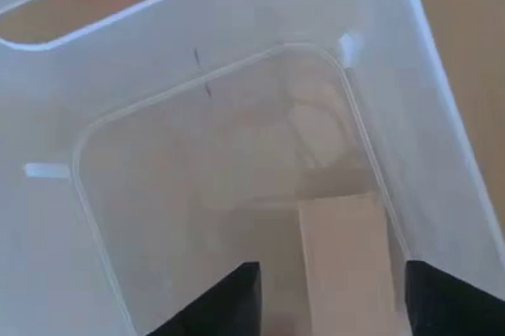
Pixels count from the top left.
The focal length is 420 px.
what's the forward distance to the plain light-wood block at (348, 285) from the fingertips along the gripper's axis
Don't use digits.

Thirty-two millimetres.

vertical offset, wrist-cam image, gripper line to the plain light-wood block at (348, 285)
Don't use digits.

Twenty millimetres down.

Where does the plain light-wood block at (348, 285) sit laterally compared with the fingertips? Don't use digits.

Nine millimetres to the right.

